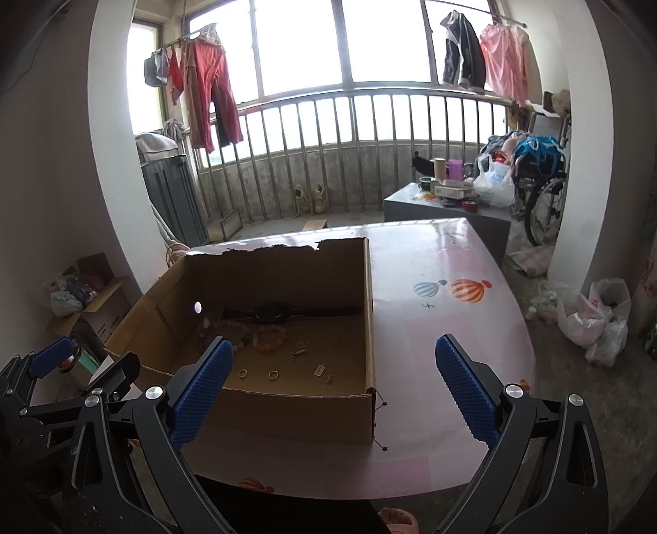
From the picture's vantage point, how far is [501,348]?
27.8 cm

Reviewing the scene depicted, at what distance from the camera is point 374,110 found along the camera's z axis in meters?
1.643

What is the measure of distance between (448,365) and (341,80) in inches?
88.77

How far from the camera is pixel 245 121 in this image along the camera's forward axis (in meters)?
1.733

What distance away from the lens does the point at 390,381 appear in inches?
10.56

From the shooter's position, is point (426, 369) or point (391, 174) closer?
point (426, 369)

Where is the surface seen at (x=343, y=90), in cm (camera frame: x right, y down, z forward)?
(6.2, -136.1, 157.4)

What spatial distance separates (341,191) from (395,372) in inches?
75.80

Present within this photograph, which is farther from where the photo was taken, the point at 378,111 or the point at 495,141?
the point at 378,111

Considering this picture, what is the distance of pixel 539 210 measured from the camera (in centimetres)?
113.7

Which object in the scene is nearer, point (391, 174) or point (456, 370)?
point (456, 370)

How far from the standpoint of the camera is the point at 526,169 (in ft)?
3.366

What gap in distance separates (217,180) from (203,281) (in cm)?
203.1

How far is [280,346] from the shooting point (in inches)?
13.18

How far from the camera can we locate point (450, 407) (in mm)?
225

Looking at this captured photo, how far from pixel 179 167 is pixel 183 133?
87.8 cm

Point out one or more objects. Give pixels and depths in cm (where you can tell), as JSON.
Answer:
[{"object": "black watch", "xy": [273, 313], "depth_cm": 37.5}, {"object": "open cardboard box", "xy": [304, 415], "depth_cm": 17.1}, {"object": "smaller orange bead bracelet", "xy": [269, 341]}, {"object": "wheelchair", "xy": [542, 201], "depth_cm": 110.0}, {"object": "pink table", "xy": [452, 329]}]

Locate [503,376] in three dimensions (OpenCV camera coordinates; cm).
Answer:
(20.6, 13.0, 24.1)
